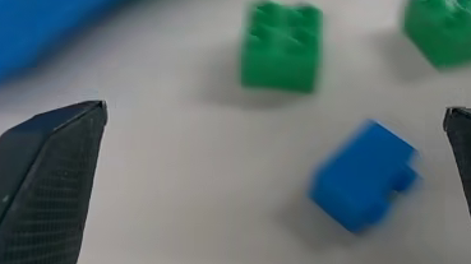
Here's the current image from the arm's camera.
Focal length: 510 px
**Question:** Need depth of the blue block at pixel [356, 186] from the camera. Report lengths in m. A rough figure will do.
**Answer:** About 0.16m.

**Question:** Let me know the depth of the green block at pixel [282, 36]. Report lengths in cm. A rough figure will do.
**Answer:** About 21cm.

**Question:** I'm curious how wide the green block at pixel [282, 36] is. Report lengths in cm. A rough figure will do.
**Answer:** About 3cm.

